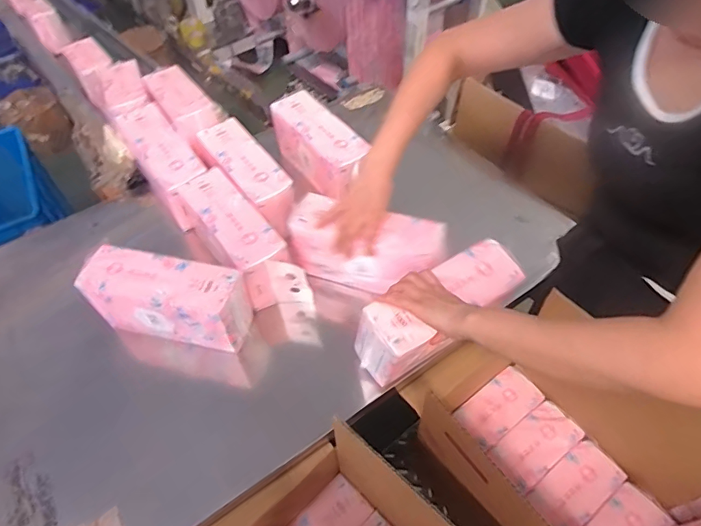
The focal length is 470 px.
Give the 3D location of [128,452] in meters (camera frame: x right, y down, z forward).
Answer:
(-0.332, 0.283, 0.700)

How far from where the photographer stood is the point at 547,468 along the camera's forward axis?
0.801 metres

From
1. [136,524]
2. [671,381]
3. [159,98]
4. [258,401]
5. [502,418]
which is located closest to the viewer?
[671,381]

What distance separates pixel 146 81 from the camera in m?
1.031

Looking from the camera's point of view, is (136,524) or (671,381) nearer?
(671,381)

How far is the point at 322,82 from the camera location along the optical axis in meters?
2.206

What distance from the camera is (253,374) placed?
902 mm

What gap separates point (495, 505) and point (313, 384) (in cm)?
33.1

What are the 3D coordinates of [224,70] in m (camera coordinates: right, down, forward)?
(-0.647, -0.984, 2.400)

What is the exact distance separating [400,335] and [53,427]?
0.552 m

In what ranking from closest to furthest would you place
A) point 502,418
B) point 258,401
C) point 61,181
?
point 258,401 → point 502,418 → point 61,181

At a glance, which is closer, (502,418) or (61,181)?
(502,418)

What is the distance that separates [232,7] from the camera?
256.0 centimetres

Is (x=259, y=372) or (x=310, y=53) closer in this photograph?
(x=259, y=372)

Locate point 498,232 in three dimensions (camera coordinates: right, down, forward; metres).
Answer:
(0.299, -0.062, 0.950)

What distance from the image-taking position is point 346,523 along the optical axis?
770 millimetres

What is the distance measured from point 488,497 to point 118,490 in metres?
0.516

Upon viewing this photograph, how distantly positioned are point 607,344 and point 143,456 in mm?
646

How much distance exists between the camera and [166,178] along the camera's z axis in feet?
2.892

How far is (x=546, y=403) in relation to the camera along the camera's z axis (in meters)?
0.874

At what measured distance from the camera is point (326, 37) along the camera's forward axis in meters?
2.129

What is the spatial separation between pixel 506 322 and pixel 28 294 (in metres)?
0.863

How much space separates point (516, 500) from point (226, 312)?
1.566ft
